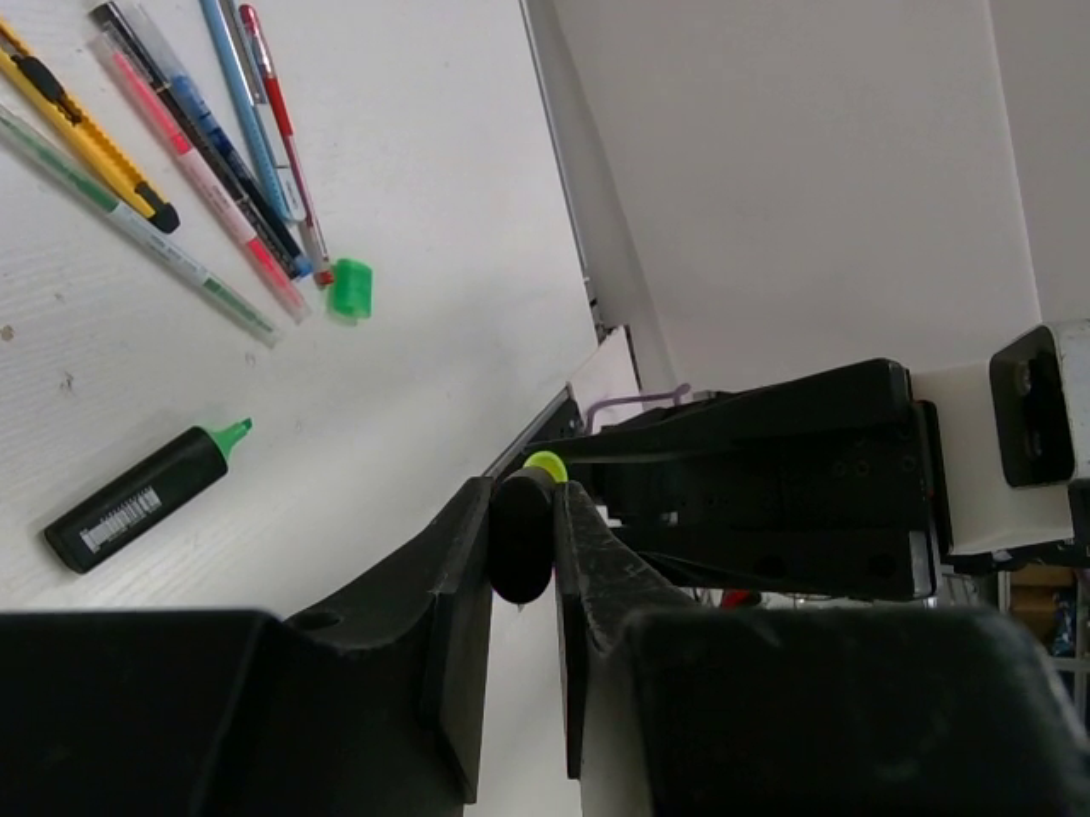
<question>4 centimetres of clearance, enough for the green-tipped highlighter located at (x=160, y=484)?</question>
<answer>yes</answer>
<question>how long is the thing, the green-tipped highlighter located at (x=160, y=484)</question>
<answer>about 9.8 centimetres</answer>
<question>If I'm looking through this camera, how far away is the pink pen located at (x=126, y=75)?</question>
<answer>about 29.1 centimetres</answer>
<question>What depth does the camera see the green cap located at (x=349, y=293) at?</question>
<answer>about 40.1 centimetres</answer>
